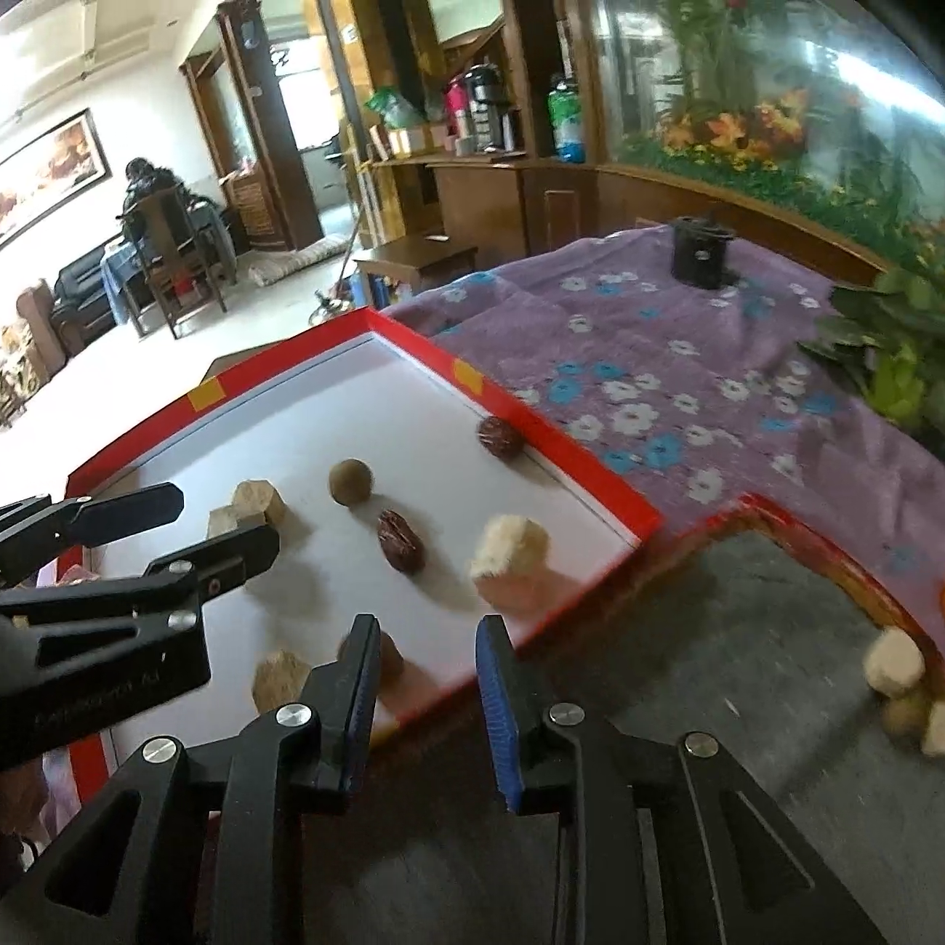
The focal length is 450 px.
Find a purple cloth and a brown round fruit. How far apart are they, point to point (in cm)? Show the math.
Purple cloth: at (693, 392), depth ≈ 23.8 cm
Brown round fruit: at (350, 480), depth ≈ 20.3 cm
Gap in the image plane ≈ 21.3 cm
Depth gap = 23.8 - 20.3 = 3.5 cm
Total distance = √(gap in the image plane² + depth gap²) = √(21.3² + 3.5²) = 21.6 cm
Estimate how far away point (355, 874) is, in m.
0.113
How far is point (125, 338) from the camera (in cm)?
278.6
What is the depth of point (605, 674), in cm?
14.6
